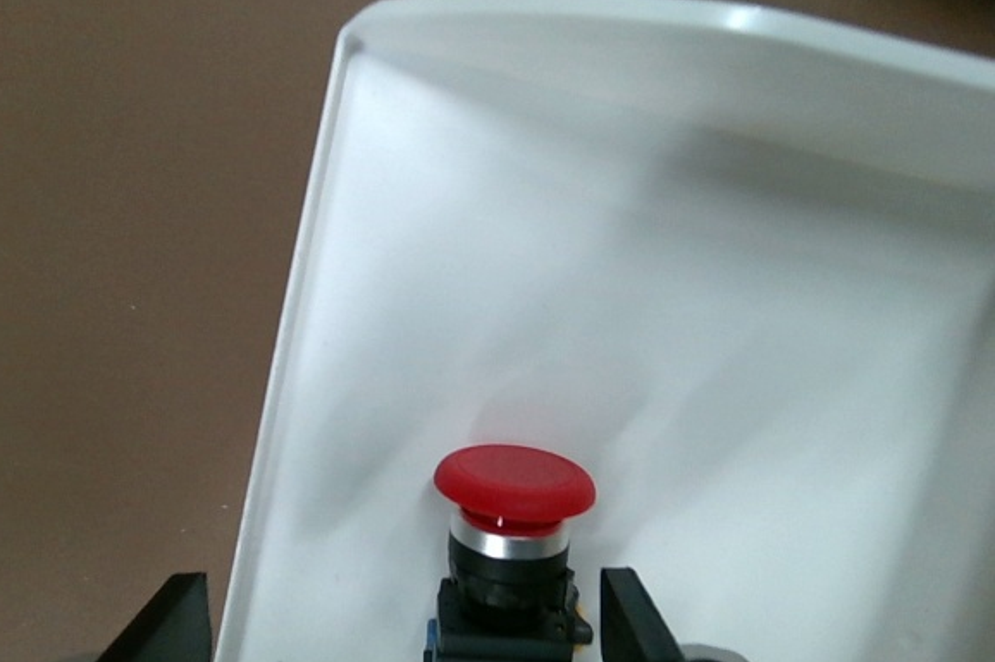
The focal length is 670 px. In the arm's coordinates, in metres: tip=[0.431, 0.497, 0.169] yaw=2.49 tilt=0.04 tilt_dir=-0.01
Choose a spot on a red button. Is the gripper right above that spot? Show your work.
Red button: at (515, 490)
Going straight down, the gripper lands at: (410, 547)
Error right in the picture ≈ 0.026 m
Error up in the picture ≈ 0.026 m
Picture right, in the arm's axes = (cos(yaw), sin(yaw)) = (cos(2.49), sin(2.49)) = (-0.795, 0.606)
Picture up, in the arm's axes = (-sin(yaw), cos(yaw)) = (-0.606, -0.795)
Move = error right * picture right + error up * picture up = 0.026 * (-0.795, 0.606) + 0.026 * (-0.606, -0.795) = (-0.036, -0.005) m
Target = tip + move = (0.431, 0.497) + (-0.036, -0.005) = (0.395, 0.492) m
Length of the move = sqrt((-0.036)^2 + (-0.005)^2) = 0.036 m
Lined up (within 0.02 m)? 0.036 >= 0.02, so no
